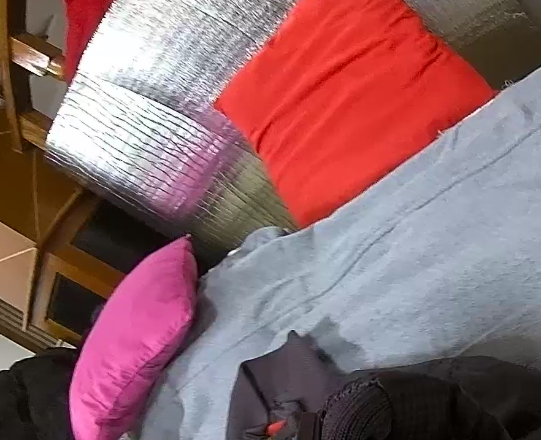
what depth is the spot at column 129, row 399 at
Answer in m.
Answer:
~0.545 meters
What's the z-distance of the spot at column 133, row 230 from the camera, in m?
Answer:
~1.036 meters
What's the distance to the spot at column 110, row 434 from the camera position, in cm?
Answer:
~54.9 centimeters
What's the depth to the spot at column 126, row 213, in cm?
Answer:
~103.5 centimeters
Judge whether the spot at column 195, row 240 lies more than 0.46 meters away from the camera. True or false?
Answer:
True
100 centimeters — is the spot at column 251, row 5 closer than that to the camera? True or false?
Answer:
True
